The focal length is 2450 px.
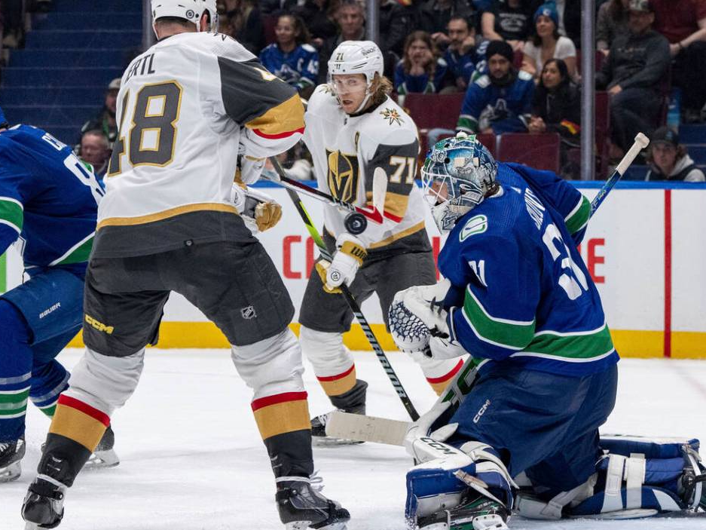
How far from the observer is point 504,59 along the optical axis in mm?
12560

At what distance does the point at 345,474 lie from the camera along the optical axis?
716cm

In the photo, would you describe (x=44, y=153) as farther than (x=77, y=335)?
No

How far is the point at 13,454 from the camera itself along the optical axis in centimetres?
698

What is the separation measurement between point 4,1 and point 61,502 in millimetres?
8197

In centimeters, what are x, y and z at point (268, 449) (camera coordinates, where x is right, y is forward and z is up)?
(-19, 549, -41)

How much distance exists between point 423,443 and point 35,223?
180 centimetres

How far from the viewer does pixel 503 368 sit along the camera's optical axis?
18.6 ft

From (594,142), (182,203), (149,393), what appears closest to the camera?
(182,203)

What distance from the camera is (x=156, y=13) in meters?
5.70

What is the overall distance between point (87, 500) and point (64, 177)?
99 centimetres

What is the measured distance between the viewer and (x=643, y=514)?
233 inches

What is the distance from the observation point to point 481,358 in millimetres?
5786

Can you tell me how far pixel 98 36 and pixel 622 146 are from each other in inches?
116

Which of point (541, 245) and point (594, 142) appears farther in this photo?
point (594, 142)

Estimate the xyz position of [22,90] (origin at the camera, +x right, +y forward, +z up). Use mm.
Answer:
(-1760, 13045, 928)

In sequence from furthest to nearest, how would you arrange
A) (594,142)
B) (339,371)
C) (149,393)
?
1. (594,142)
2. (149,393)
3. (339,371)

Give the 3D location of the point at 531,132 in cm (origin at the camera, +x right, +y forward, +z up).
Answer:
(87, 1198, 65)

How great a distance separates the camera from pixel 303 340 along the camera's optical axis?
8182mm

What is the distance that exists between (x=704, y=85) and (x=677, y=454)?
6733mm

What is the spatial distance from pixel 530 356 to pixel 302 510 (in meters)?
0.67

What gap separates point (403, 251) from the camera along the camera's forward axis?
8102 millimetres

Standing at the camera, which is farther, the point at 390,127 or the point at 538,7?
the point at 538,7
